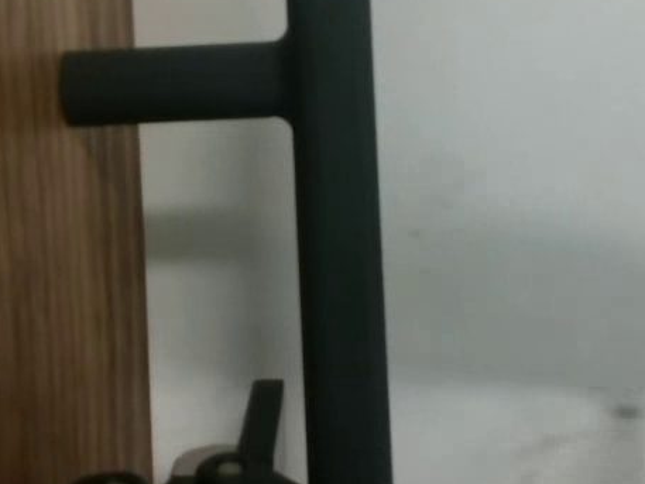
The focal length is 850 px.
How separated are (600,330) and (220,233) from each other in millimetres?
103

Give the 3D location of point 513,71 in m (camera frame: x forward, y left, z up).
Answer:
(0.223, -0.050, 0.045)

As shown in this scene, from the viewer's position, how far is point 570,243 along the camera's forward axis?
0.729 feet

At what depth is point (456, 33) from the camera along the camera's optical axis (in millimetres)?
224

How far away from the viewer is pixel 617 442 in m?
0.222

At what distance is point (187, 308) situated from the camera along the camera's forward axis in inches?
8.92

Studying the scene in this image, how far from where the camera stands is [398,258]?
225 mm

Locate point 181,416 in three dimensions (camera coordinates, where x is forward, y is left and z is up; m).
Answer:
(0.227, 0.037, -0.047)

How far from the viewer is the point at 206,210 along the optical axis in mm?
227

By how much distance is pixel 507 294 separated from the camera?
22.3 cm

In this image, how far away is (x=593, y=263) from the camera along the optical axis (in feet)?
0.728

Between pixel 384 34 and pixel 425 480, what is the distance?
0.118 m

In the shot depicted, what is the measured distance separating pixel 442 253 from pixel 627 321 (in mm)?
51

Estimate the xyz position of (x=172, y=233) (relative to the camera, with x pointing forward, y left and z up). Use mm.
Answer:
(227, 40, 2)

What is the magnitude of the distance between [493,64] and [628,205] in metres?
0.051

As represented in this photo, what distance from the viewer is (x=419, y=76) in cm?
22.5

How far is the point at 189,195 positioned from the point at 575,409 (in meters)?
0.116

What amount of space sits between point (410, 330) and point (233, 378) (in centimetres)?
4.8
